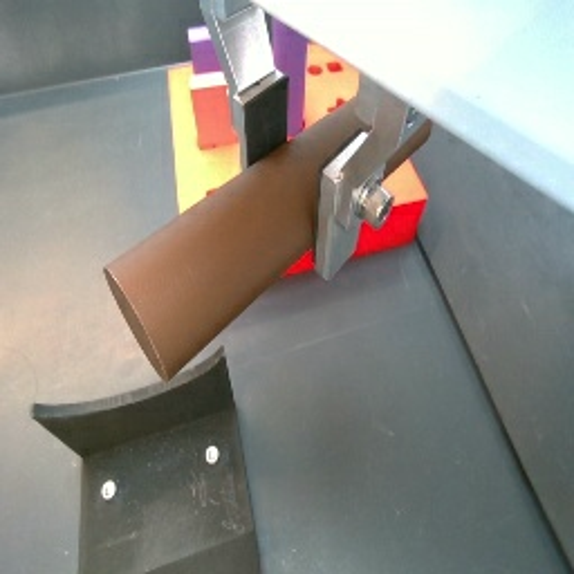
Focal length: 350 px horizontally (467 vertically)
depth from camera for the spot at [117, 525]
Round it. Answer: 24 centimeters.
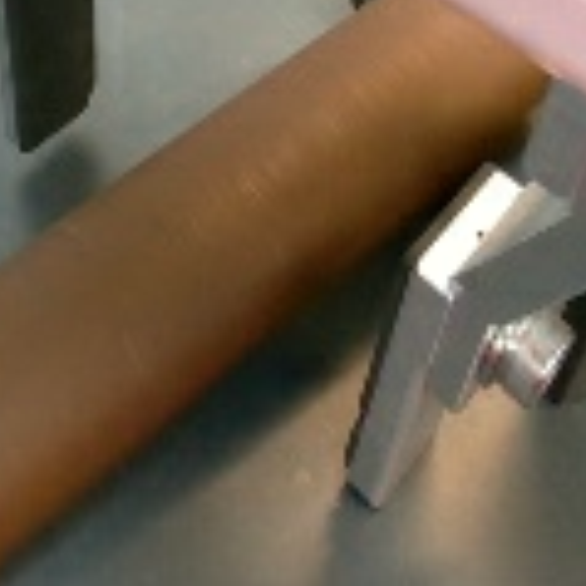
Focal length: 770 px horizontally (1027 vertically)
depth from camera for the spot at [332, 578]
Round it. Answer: 12 centimeters.
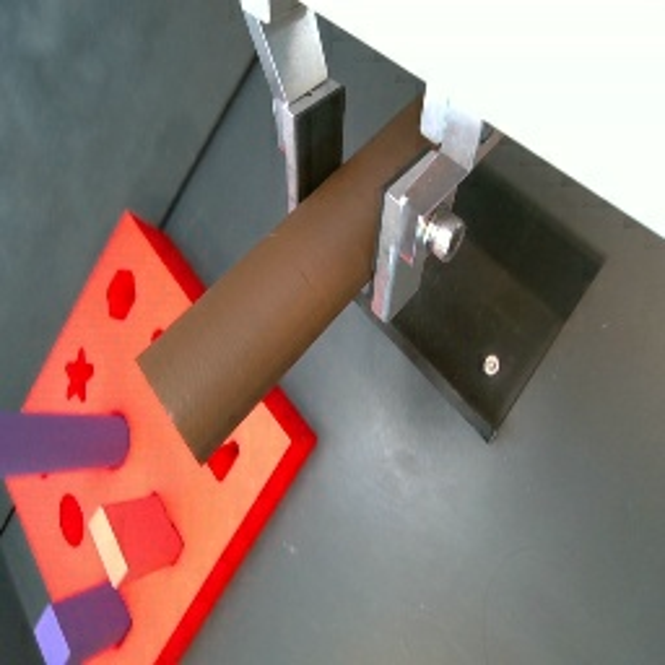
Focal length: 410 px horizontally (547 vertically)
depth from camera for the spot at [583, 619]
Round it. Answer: 25 centimeters.
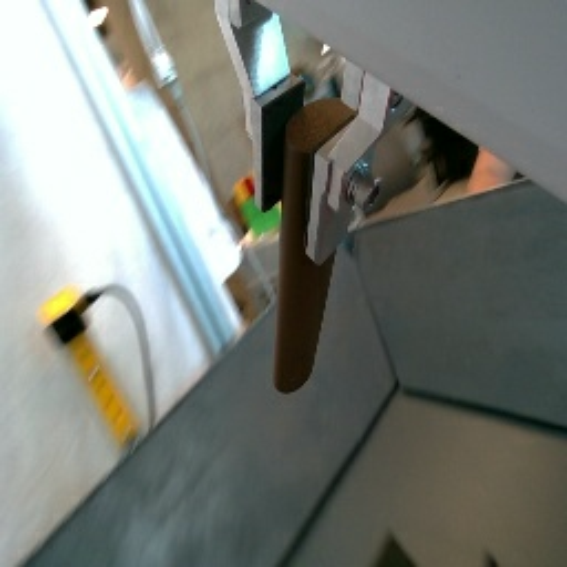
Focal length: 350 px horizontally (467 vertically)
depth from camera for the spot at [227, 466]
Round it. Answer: 44 centimeters.
